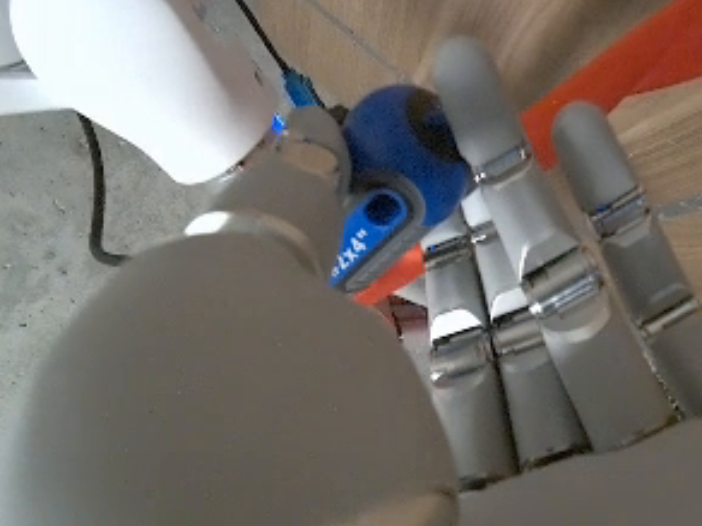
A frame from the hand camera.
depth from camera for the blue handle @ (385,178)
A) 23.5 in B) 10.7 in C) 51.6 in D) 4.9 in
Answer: D
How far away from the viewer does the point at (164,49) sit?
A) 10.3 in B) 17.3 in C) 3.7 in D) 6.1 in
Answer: A
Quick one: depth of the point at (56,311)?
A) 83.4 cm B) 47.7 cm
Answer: A
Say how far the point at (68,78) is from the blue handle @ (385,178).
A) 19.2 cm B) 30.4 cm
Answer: A
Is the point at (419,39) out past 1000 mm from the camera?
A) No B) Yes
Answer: A
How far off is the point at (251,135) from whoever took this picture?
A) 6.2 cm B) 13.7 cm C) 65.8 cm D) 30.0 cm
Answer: D
